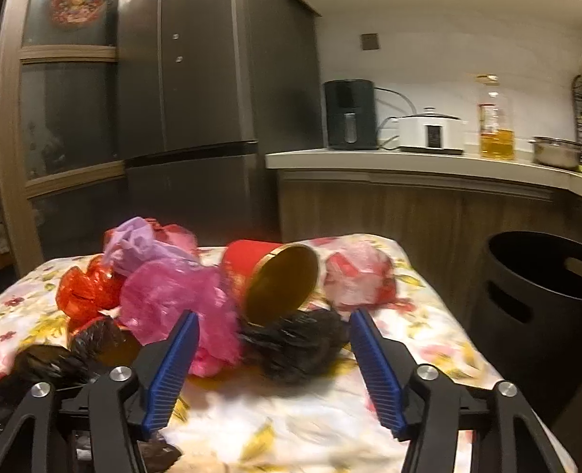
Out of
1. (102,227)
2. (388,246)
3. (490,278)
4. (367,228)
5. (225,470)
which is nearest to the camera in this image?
(225,470)

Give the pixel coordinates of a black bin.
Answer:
[547,307]

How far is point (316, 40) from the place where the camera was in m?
1.267

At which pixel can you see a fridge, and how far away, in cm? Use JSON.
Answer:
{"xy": [203, 73], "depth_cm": 84.1}

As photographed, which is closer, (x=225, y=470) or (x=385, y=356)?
(x=385, y=356)

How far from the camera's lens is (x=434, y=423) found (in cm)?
5.5

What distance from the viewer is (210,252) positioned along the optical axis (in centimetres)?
52.9

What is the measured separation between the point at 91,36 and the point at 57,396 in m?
1.614

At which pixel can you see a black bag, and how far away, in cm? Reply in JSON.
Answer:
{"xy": [293, 346], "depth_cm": 19.7}

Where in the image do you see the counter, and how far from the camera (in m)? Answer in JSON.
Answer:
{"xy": [418, 159], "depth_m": 0.761}

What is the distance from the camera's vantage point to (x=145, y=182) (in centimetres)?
113.6

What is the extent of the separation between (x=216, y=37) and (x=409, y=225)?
33.42 inches

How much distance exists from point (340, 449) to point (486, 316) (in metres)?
0.228

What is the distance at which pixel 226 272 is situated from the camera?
242mm

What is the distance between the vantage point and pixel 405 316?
32.2 cm

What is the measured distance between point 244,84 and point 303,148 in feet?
1.463

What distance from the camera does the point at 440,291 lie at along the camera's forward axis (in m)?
0.848

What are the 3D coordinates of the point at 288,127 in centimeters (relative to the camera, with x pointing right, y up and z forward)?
(-0.8, 41.8, 108.9)

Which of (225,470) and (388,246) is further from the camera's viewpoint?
(388,246)

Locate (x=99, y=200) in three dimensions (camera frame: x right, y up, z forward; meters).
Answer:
(-0.886, 0.173, 1.160)

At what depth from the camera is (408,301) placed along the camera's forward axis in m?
0.350
